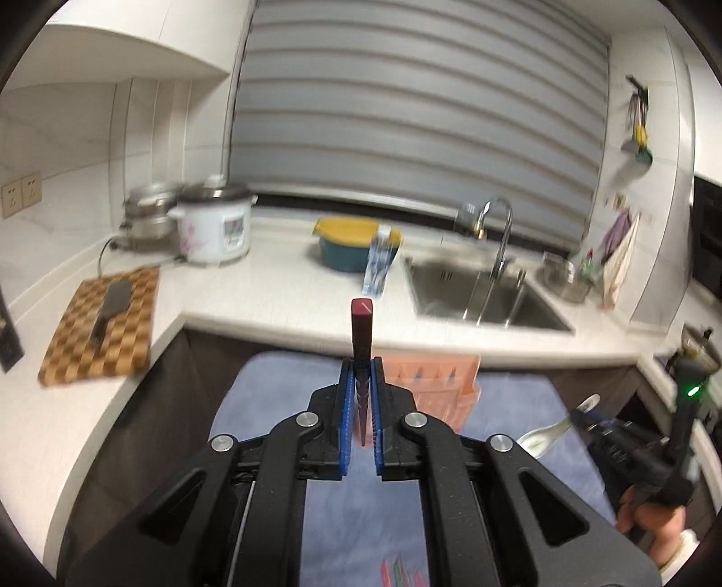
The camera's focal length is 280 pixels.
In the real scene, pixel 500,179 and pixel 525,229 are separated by 267 millimetres, point to point.
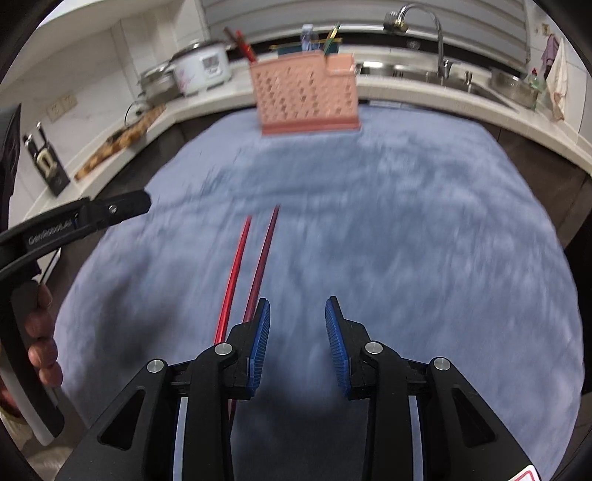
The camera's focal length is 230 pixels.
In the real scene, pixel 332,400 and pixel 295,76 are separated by 415 millimetres, point to point.
